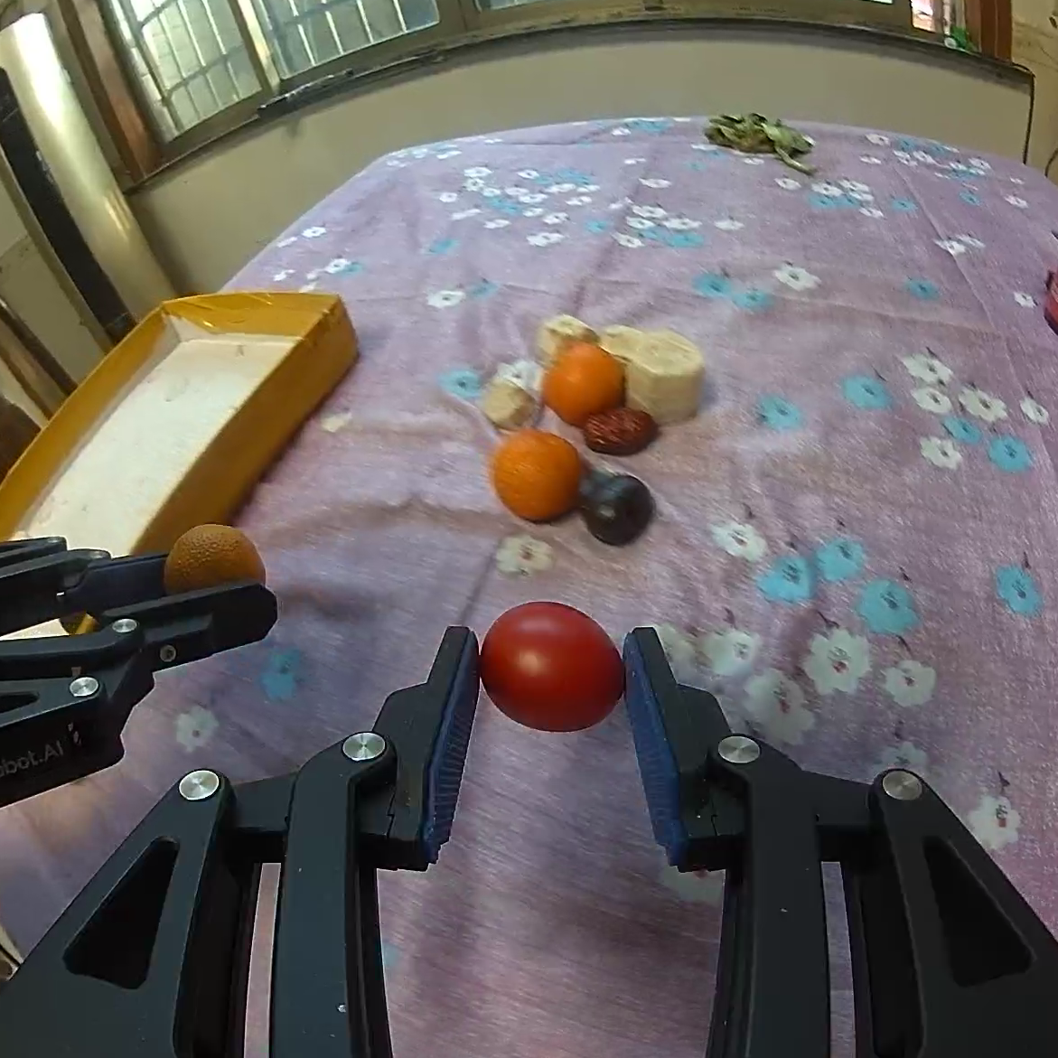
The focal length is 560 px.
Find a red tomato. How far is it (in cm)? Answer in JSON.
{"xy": [550, 669], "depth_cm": 10.8}
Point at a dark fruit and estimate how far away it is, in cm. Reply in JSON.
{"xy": [616, 505], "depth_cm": 19.6}
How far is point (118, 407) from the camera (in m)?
0.36
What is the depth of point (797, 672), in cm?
15.9
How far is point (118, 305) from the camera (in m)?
1.38
